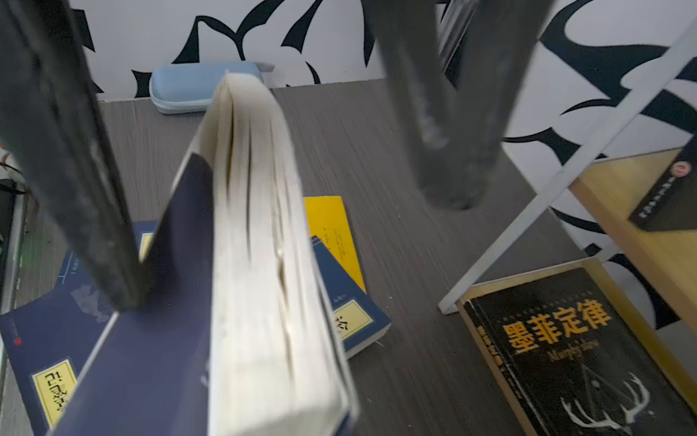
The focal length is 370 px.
1. Who's closer to the camera, the spot at (224, 29) or the spot at (687, 430)?
the spot at (687, 430)
2. Let me know the depth of the spot at (549, 104).
65.3 cm
3. How far into the scene is the spot at (496, 331), counting from the camera?
40.7 cm
4. What's the distance to the spot at (346, 121) from the camera position?
62.5 cm
5. So which is further, the spot at (660, 369) or the spot at (340, 140)?
the spot at (340, 140)
